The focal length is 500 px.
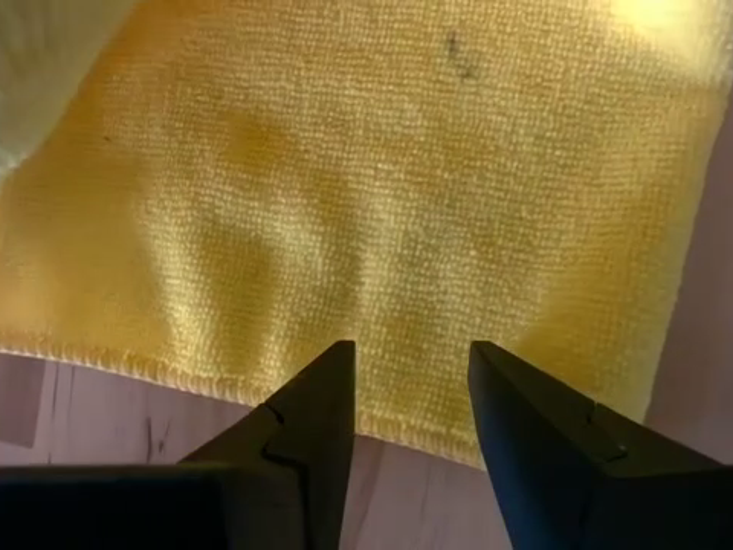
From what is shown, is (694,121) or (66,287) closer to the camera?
(694,121)

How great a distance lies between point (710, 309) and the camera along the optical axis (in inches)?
4.42

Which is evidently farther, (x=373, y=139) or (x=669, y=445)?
(x=373, y=139)

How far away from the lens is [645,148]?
0.113 meters

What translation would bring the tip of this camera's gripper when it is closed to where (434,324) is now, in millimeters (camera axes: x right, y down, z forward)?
(4, -8, 9)

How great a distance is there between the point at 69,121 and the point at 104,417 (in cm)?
8.4

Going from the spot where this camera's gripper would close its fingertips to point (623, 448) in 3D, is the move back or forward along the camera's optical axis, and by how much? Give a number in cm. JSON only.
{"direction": "back", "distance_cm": 4.8}

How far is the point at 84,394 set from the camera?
0.140 metres

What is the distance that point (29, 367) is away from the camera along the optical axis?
14.4 centimetres

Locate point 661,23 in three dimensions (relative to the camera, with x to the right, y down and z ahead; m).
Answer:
(0.069, -0.059, 0.114)

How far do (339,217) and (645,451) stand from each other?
84 mm

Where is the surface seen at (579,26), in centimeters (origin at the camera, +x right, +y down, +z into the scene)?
(5.1, -6.0, 11.7)

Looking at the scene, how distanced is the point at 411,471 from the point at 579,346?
51 millimetres

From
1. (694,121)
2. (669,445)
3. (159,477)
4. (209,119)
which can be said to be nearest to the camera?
(159,477)

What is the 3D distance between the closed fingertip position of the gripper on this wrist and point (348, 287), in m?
0.027

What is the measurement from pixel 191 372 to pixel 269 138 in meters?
0.064

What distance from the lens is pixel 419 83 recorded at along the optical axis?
123mm

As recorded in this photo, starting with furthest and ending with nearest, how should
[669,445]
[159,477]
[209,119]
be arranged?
1. [209,119]
2. [669,445]
3. [159,477]

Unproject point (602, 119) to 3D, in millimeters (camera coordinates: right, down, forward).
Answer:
(56, -37, 115)

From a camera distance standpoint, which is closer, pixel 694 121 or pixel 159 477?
pixel 159 477

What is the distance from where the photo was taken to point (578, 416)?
70mm

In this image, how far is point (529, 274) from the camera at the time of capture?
11.6cm

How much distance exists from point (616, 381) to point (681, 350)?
0.019 m

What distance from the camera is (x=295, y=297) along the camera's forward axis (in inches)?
4.90

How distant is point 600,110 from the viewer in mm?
115

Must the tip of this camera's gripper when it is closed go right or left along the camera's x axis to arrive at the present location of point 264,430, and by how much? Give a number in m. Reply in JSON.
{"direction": "left", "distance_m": 0.026}

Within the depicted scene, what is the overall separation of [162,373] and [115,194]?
0.051 metres
